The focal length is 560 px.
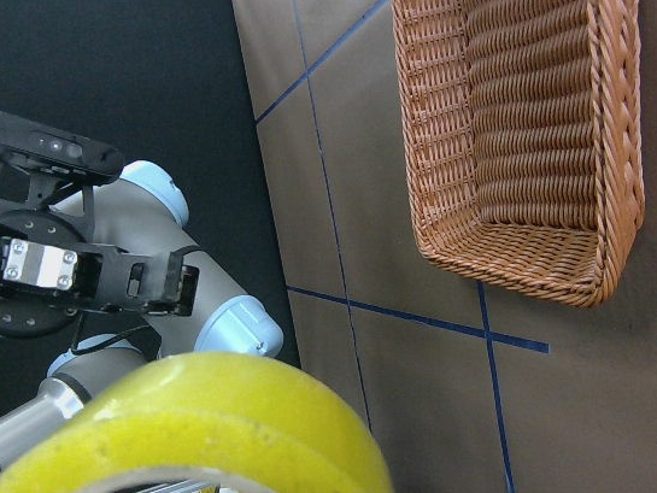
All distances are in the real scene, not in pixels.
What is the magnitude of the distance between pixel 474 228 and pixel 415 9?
21.3cm

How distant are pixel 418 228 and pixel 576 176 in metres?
0.170

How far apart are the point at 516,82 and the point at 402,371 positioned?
477mm

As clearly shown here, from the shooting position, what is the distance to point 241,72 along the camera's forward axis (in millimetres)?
1325

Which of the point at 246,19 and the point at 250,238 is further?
the point at 250,238

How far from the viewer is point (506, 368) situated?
580 millimetres

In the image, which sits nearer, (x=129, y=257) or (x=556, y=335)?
(x=129, y=257)

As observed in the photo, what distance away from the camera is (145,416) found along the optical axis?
11.0 cm

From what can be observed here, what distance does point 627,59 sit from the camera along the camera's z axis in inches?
14.34

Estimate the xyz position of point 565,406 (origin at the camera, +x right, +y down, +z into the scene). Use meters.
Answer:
(0.217, 0.147, 0.507)

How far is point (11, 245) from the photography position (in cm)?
31.6

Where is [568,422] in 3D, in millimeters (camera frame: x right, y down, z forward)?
(220, 161, 507)

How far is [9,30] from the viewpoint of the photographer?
45.94 inches

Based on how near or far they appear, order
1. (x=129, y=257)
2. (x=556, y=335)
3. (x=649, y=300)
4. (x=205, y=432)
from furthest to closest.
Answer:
(x=556, y=335) > (x=649, y=300) > (x=129, y=257) > (x=205, y=432)

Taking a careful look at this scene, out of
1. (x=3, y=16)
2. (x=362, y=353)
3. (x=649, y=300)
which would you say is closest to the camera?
(x=649, y=300)

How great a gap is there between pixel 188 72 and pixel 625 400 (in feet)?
3.736

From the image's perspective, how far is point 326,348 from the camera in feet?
3.782

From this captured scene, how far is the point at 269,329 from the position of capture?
47.6 centimetres

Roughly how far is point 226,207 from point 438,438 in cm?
78.3

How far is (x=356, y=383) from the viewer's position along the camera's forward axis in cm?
101.9

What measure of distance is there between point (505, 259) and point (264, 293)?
94.8 cm

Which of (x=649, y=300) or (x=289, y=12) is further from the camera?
(x=289, y=12)

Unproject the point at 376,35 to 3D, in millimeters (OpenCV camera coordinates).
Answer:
(60, -263, 703)
